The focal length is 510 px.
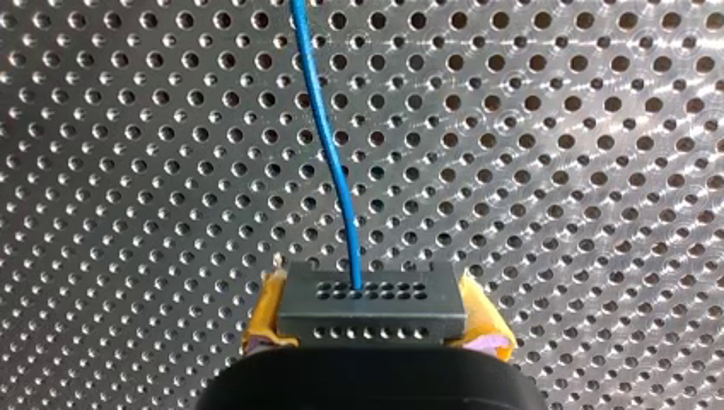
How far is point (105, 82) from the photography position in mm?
287

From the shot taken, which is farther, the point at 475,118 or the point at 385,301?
the point at 475,118

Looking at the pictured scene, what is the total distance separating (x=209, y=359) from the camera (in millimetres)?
362

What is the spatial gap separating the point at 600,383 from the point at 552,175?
0.489ft

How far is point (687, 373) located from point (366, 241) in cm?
21.8

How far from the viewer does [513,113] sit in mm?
270

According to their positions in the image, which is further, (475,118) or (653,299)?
(653,299)

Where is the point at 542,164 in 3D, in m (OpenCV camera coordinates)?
(0.097, -0.030, 0.281)

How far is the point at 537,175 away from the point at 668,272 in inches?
3.88

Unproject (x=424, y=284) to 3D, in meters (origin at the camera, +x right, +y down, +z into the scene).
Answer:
(0.014, 0.015, 0.116)

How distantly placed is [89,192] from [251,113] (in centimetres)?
11.6

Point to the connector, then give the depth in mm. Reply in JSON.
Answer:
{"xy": [371, 299], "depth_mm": 112}

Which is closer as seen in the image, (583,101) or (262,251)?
(583,101)

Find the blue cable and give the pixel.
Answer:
(330,146)

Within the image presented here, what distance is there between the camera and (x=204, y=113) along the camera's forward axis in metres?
0.29

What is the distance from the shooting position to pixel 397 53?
26.4 centimetres

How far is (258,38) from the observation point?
0.27 metres

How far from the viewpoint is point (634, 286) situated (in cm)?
30.3

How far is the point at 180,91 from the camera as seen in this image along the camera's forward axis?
0.28 metres
